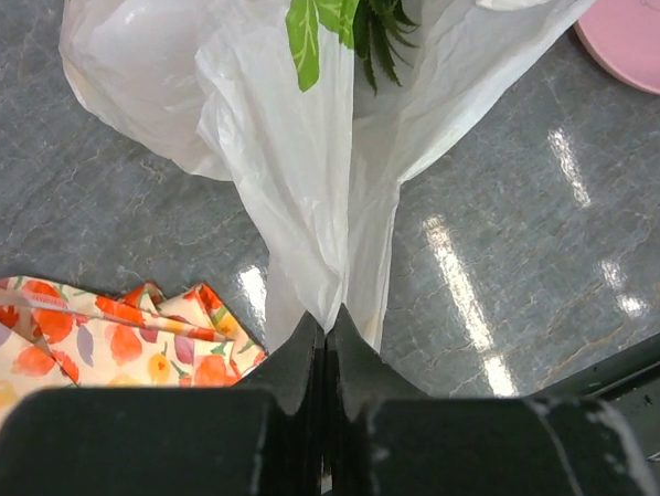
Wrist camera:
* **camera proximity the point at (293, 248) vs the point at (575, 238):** the point at (293, 248)
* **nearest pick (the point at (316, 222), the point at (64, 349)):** the point at (316, 222)
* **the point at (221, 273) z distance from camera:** 359 millimeters
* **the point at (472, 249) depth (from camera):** 371 millimeters
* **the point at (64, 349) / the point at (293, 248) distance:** 292 millimeters
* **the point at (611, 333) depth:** 380 millimeters
